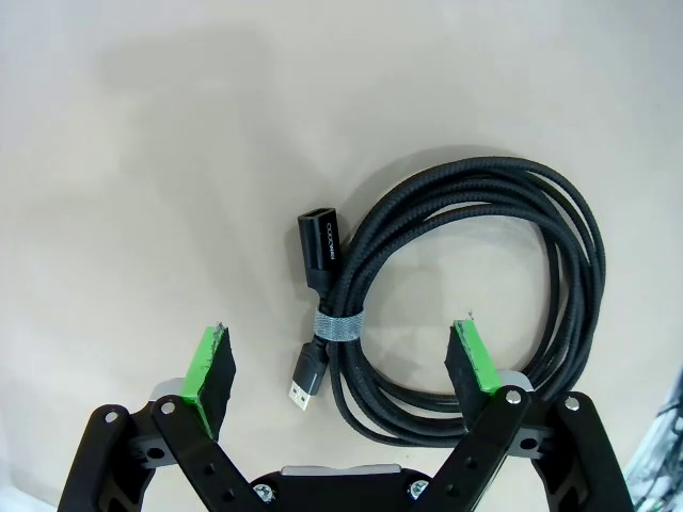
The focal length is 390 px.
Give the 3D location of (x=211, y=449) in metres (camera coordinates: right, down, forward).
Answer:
(-0.031, 0.045, 0.081)

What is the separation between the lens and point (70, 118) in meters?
0.147

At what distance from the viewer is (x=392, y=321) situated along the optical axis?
173mm

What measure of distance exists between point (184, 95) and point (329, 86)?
62 millimetres

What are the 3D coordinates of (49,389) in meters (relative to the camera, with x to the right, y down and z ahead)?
(-0.189, 0.083, 0.192)

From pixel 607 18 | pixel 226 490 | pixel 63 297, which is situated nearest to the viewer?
pixel 226 490

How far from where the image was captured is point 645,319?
0.174 meters

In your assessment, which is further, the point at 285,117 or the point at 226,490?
the point at 285,117

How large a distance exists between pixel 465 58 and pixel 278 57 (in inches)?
3.07

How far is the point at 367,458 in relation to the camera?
198 millimetres

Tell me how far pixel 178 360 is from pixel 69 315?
0.070 meters

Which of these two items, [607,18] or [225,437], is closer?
[607,18]

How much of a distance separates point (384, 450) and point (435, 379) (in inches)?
2.09

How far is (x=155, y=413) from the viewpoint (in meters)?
0.093

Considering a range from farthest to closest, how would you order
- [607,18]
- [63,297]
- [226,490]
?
1. [63,297]
2. [607,18]
3. [226,490]

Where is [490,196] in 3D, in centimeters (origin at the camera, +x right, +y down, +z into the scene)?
(6.0, -2.6, 14.5)

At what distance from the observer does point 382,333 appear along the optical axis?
0.175 metres

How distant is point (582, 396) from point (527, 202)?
0.281 feet

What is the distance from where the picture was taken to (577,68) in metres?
0.139

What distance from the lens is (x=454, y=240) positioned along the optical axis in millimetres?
163

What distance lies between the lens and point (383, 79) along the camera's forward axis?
0.144 m

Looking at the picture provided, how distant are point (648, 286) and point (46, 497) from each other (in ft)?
1.613

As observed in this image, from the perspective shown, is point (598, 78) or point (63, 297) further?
point (63, 297)
